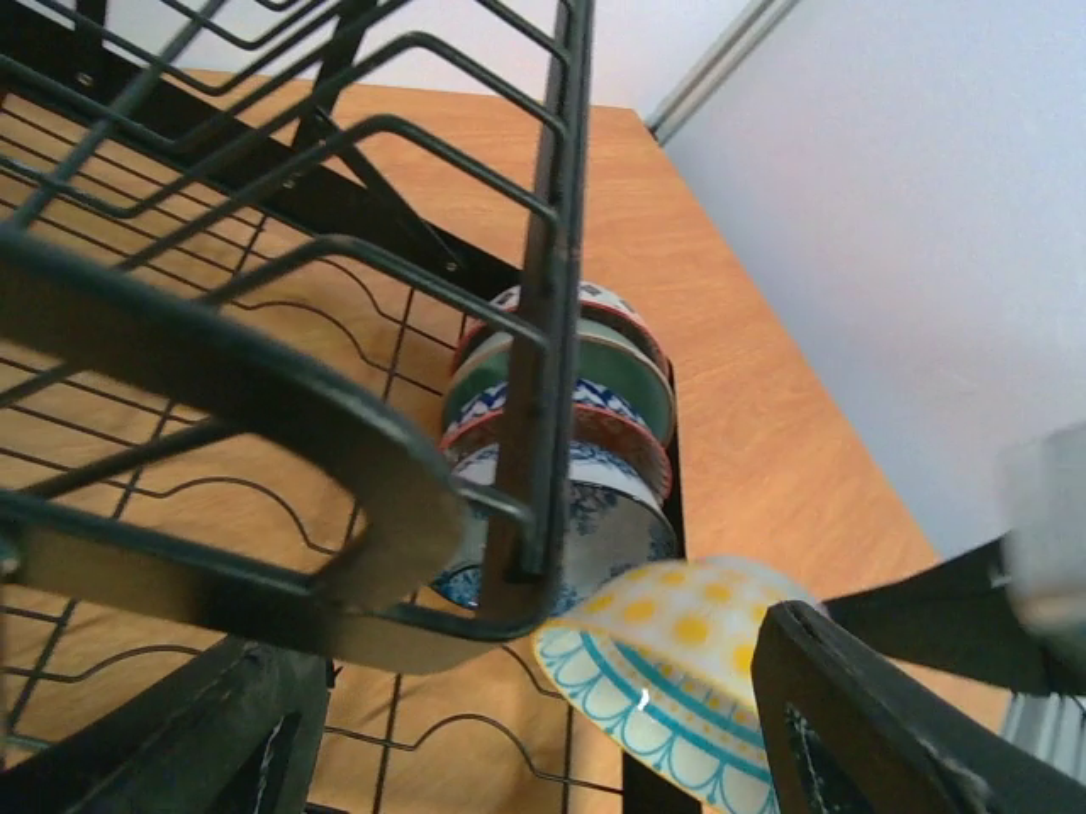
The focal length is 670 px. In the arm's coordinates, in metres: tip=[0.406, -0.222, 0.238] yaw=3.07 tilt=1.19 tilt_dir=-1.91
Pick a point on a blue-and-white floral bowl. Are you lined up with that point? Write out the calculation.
Blue-and-white floral bowl: pixel (623, 543)
Spot straight below the gripper: (214, 792)
Error right in the picture ≈ 0.147 m
Error up in the picture ≈ 0.113 m
Picture right, in the arm's axes = (cos(yaw), sin(yaw)) = (cos(3.07), sin(3.07)) = (-0.997, 0.072)
Picture up, in the arm's axes = (-sin(yaw), cos(yaw)) = (-0.072, -0.997)
Move = error right × picture right + error up × picture up = 0.147 × (-0.997, 0.072) + 0.113 × (-0.072, -0.997) = (-0.155, -0.102) m
Goal = tip + move = (0.406, -0.222) + (-0.155, -0.102) = (0.251, -0.324) m
Length of the move = √((-0.155)² + (-0.102)²) = 0.186 m
Lined up (within 0.02 m)? 0.186 ≥ 0.02, so no
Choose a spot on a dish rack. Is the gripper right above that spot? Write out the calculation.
Dish rack: pixel (138, 173)
Spot straight below the gripper: (214, 792)
Error right in the picture ≈ -0.120 m
Error up in the picture ≈ 0.267 m
Picture right, in the arm's axes = (cos(yaw), sin(yaw)) = (cos(3.07), sin(3.07)) = (-0.997, 0.072)
Picture up, in the arm's axes = (-sin(yaw), cos(yaw)) = (-0.072, -0.997)
Move = error right × picture right + error up × picture up = -0.120 × (-0.997, 0.072) + 0.267 × (-0.072, -0.997) = (0.100, -0.275) m
Goal = tip + move = (0.406, -0.222) + (0.100, -0.275) = (0.506, -0.497) m
Length of the move = √(0.100² + (-0.275)²) = 0.293 m
Lined up (within 0.02 m)? 0.293 ≥ 0.02, so no
